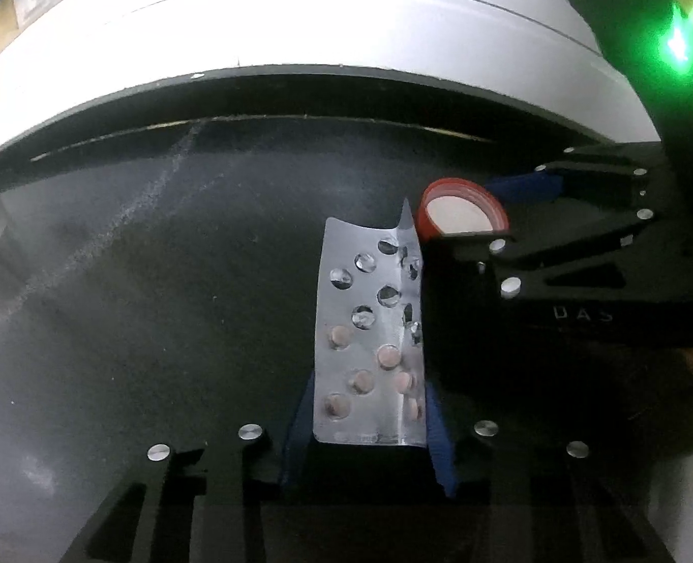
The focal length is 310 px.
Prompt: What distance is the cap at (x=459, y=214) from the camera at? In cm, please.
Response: 15.7 centimetres

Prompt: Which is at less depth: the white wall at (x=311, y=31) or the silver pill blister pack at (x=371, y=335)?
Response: The silver pill blister pack

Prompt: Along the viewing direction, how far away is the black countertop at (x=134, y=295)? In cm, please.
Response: 14.0 centimetres

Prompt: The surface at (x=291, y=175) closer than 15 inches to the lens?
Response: Yes

